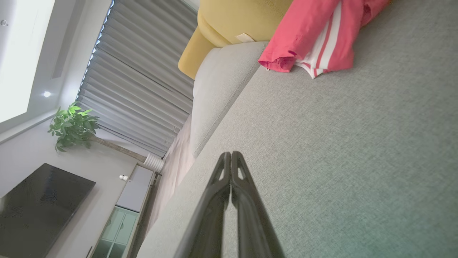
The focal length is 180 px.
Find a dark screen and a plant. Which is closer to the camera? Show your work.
Dark screen: pixel (39, 208), depth ≈ 191.7 cm
Plant: pixel (73, 127), depth ≈ 288.0 cm
Comparison: 191.7 < 288.0
Answer: dark screen
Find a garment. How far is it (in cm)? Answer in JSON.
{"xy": [315, 32], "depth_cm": 18.0}
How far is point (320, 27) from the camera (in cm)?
17.8
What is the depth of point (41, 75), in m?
2.701
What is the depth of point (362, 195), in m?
0.125
